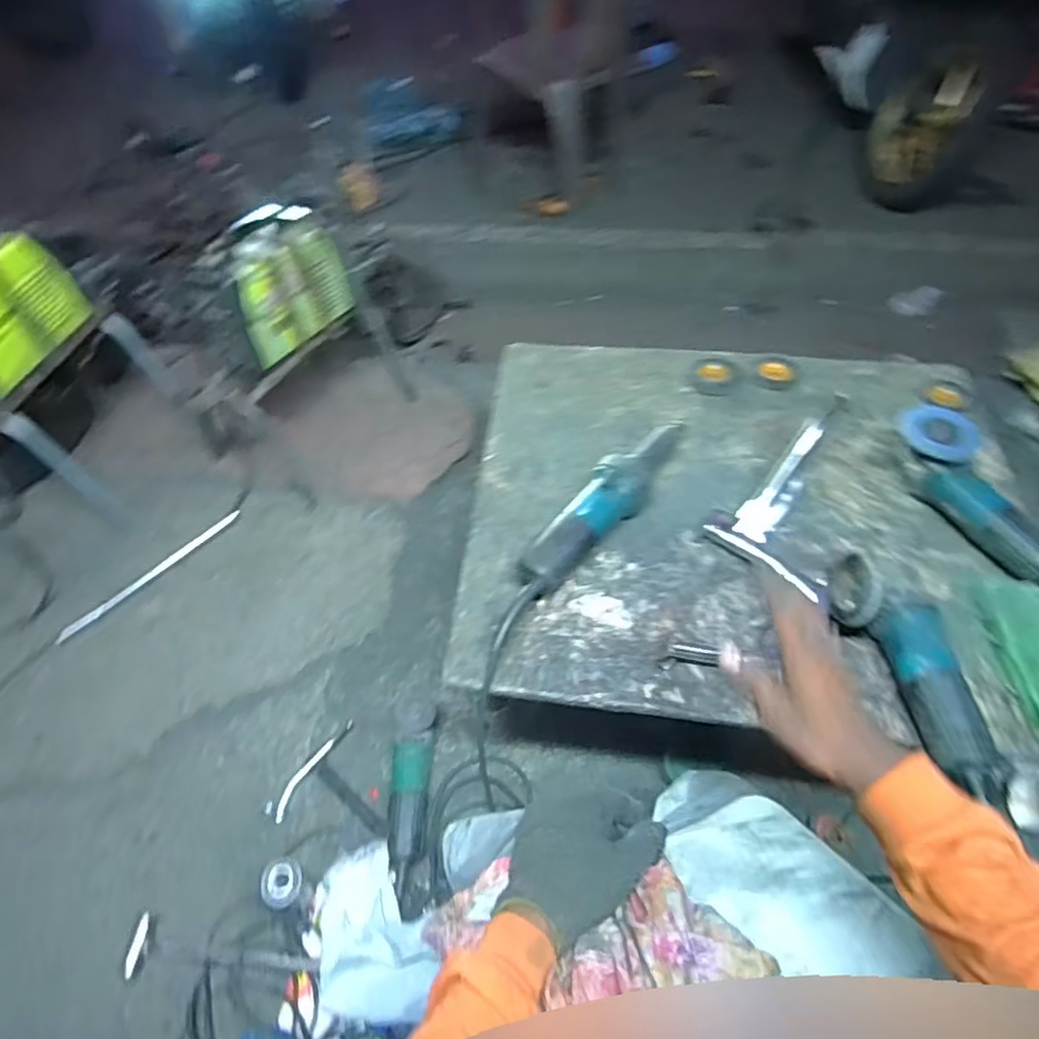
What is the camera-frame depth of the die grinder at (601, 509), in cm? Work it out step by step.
Edge pixels: (682, 423), (537, 593)
True size across the line of sight ≈ 31.1 cm
Size in pixels = √((682 - 537)² + (593 - 423)²) = 223 px
Focal length ≈ 650 px
Depth = focal length × true size / size in pixels = 650 × 31.1 / 223 = 90.7 cm
